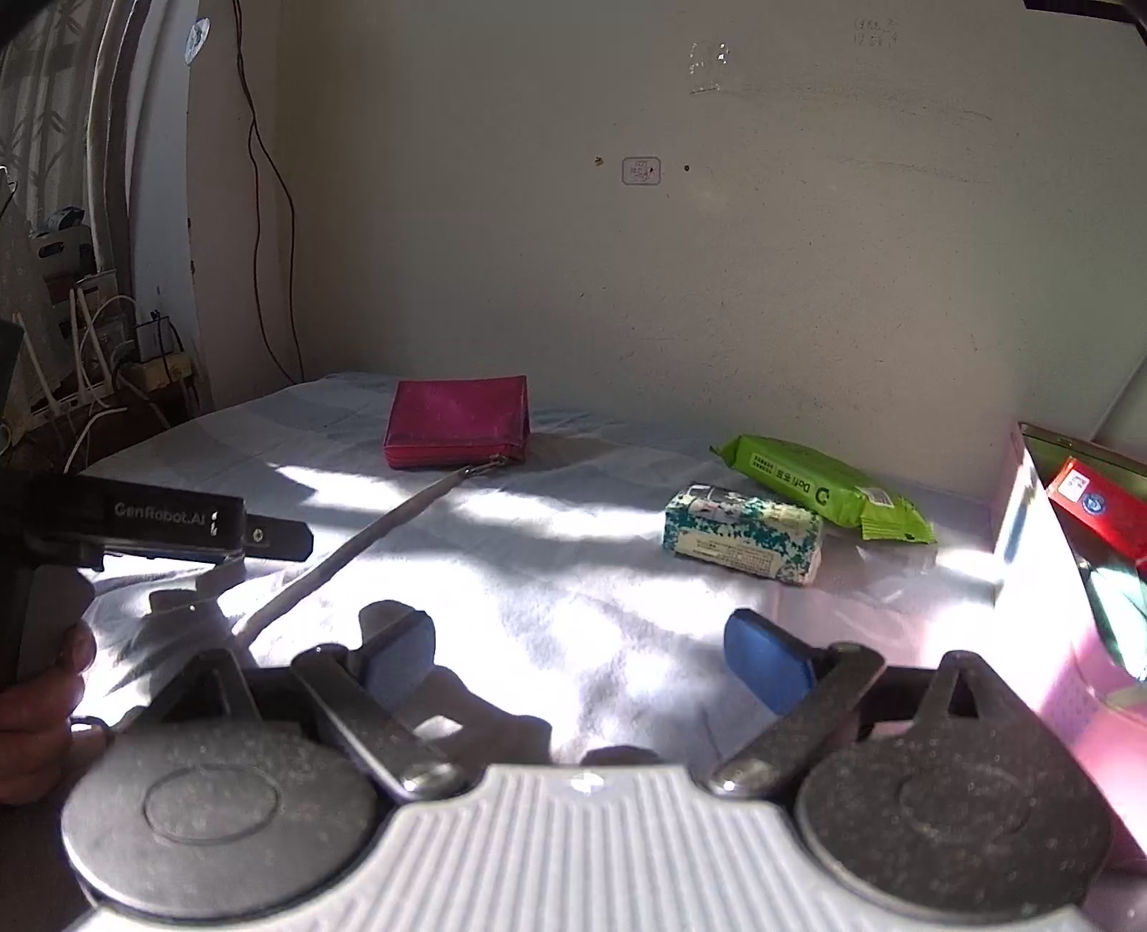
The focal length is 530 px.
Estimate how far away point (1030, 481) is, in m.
0.198
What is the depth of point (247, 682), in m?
0.072
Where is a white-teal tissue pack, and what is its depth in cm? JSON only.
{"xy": [744, 535], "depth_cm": 24.1}
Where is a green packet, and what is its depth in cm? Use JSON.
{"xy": [825, 488], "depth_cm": 26.5}
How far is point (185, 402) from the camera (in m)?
0.577
